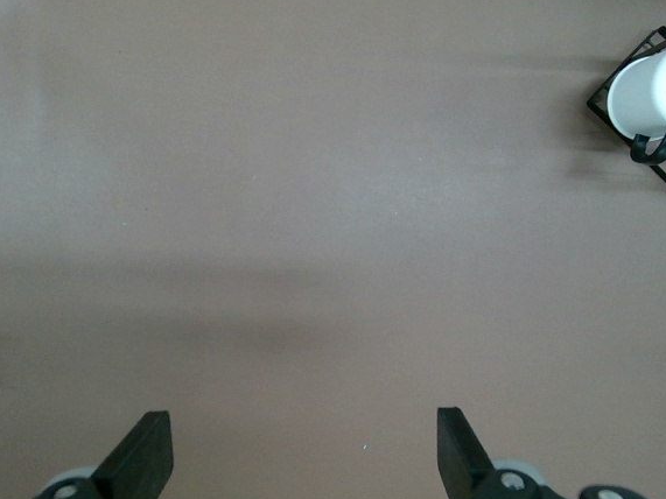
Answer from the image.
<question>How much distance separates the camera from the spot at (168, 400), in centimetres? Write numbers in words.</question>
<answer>sixty-two centimetres</answer>
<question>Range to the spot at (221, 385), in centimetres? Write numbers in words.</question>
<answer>sixty-two centimetres</answer>
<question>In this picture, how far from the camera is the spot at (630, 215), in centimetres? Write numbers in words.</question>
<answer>fifty-nine centimetres</answer>
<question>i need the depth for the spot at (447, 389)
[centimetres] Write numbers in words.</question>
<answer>sixty-one centimetres</answer>
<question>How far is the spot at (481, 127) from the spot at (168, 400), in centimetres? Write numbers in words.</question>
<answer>fifty-six centimetres</answer>
